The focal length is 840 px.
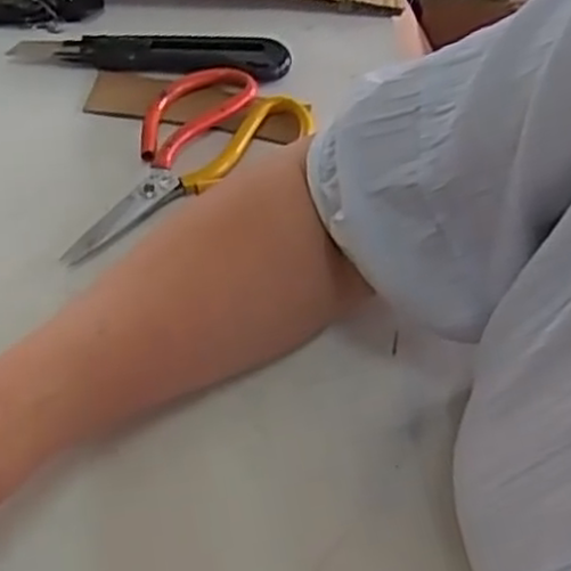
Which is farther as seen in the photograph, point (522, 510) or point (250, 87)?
point (250, 87)

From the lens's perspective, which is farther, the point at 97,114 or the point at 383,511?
the point at 97,114

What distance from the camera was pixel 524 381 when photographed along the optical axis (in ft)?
1.053

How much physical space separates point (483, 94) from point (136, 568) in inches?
9.50

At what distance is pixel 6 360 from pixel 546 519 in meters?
0.208

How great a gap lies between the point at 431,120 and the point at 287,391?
5.84 inches

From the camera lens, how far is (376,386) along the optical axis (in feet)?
1.404

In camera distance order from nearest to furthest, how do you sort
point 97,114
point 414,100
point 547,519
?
point 547,519, point 414,100, point 97,114

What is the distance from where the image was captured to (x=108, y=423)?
1.184 ft

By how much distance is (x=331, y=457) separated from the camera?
1.316ft

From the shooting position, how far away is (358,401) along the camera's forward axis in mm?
421

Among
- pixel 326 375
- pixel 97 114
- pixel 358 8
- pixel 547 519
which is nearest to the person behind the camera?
pixel 547 519

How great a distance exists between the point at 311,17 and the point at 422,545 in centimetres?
38.8

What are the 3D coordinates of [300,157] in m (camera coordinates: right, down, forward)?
(0.006, -0.064, 0.423)

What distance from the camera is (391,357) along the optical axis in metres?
0.438

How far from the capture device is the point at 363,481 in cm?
39.4

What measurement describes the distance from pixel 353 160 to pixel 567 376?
127 mm

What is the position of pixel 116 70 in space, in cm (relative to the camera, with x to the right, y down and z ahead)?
(-11.4, -14.5, 55.4)

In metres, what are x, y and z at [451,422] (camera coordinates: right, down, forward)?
(0.078, 0.065, 0.425)

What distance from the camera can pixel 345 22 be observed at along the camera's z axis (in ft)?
2.051

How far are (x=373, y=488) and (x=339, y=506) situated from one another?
0.019 m

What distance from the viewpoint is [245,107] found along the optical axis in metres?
0.533

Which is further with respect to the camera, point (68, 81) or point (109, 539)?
point (68, 81)
